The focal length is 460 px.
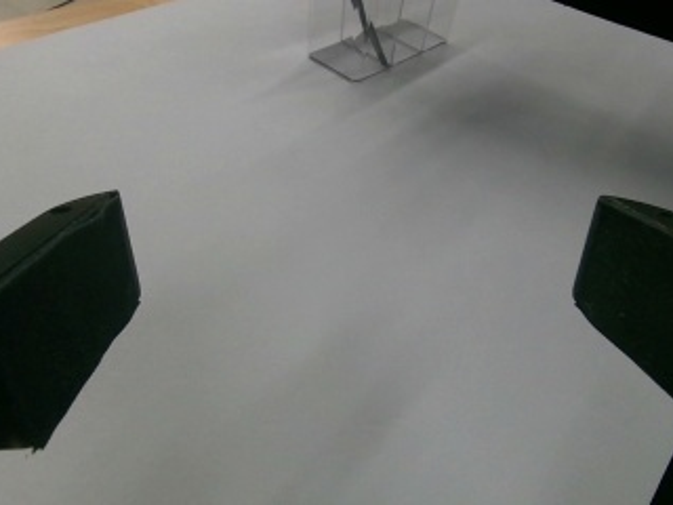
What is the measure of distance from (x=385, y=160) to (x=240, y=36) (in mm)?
203

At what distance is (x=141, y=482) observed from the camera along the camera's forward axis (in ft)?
0.548

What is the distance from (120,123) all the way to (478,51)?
1.020 ft

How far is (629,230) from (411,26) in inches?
14.52

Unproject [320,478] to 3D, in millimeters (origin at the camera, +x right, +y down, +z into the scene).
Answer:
(-6, 86, 173)

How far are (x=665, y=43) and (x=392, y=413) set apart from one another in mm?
490

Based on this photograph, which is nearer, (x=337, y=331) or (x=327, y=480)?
(x=327, y=480)

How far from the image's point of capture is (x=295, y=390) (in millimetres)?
195

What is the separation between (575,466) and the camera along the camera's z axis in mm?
183

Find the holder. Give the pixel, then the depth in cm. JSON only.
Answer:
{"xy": [379, 41], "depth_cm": 37.9}

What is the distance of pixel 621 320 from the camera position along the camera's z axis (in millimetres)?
82

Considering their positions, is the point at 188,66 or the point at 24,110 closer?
the point at 24,110

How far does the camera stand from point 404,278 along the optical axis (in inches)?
9.37

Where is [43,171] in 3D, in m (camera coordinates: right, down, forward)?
(-0.178, -0.049, 0.272)

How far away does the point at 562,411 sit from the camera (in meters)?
0.198

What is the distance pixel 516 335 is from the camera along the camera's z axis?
0.724 ft

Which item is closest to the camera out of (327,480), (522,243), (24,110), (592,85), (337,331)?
(327,480)

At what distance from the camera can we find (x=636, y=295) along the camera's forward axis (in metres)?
0.079
